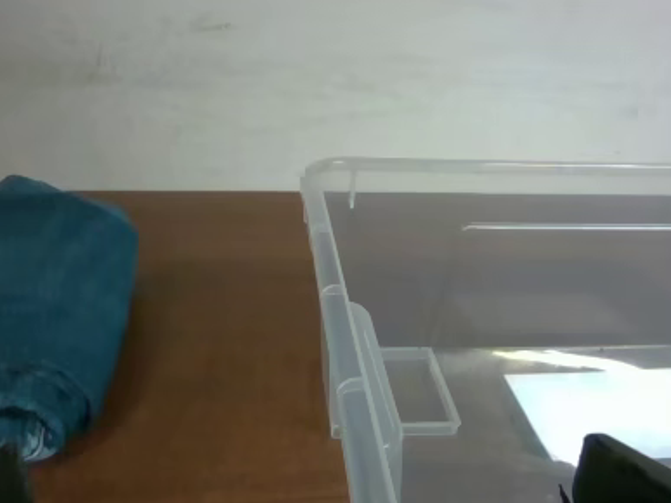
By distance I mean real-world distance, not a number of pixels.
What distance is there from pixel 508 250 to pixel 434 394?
4.12 inches

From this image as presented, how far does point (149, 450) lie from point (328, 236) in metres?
0.163

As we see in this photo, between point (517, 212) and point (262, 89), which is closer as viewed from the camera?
point (517, 212)

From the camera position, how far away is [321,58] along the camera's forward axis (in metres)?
0.568

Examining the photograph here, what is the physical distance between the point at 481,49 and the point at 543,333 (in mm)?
318

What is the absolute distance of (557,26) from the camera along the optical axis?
58.1 centimetres

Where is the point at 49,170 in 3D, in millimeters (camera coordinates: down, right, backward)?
(-87, -308, -590)

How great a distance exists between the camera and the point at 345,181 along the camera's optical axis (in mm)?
333

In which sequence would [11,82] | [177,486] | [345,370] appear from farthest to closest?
[11,82] > [177,486] > [345,370]

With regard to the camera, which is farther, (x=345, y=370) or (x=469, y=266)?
(x=469, y=266)

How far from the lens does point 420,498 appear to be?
29.1cm

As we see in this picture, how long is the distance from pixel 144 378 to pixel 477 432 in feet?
0.685

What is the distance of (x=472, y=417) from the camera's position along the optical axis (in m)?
0.344

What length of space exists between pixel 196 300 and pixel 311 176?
0.169 m

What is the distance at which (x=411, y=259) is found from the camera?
36.6 cm

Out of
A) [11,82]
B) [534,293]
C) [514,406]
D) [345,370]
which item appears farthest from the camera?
[11,82]

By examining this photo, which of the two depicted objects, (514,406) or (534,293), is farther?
(534,293)

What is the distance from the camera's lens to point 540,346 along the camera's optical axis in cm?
40.8

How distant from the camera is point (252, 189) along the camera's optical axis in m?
0.627

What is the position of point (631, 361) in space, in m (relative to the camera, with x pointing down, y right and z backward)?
(0.077, 0.207, -0.400)

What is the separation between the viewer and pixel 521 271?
38.0 centimetres

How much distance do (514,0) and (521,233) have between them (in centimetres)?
30.9

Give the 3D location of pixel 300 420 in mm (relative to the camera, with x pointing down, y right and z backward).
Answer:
(101, -21, -332)
